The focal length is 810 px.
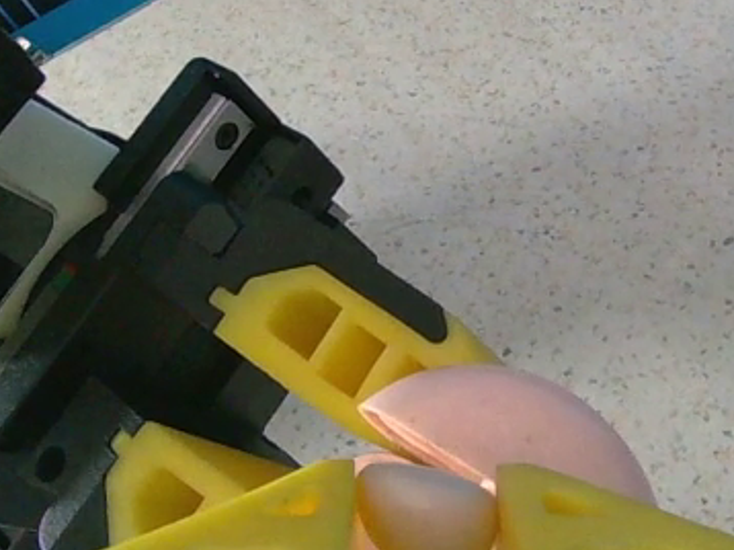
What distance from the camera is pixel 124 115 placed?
507mm

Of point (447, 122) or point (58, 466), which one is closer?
point (58, 466)

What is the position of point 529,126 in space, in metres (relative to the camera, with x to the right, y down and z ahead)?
(0.083, -0.076, 0.399)

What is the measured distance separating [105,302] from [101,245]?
0.042 feet

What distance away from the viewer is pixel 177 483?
135mm

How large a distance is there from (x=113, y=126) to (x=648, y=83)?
1.052ft

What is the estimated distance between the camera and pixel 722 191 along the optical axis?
0.344 meters

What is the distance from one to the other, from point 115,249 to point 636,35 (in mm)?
344

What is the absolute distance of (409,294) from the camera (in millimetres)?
133

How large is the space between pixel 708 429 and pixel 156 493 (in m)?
0.229

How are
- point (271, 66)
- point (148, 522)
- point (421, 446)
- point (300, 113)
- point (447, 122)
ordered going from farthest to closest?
point (271, 66) > point (300, 113) > point (447, 122) > point (148, 522) > point (421, 446)

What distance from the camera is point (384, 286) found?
13.4 cm

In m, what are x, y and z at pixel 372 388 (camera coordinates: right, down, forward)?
(0.001, 0.018, 0.132)

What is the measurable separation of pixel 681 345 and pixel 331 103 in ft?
0.779

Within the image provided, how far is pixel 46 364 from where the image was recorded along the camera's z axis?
143 millimetres

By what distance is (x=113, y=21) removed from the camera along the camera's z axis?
0.590 m

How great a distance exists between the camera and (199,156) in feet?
0.520

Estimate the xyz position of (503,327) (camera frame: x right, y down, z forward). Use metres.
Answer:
(0.059, 0.022, 0.345)

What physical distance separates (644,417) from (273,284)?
0.704 ft

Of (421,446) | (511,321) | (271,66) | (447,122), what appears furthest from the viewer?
(271,66)

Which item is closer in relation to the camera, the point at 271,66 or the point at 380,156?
the point at 380,156

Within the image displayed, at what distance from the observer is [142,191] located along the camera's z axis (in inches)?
6.15
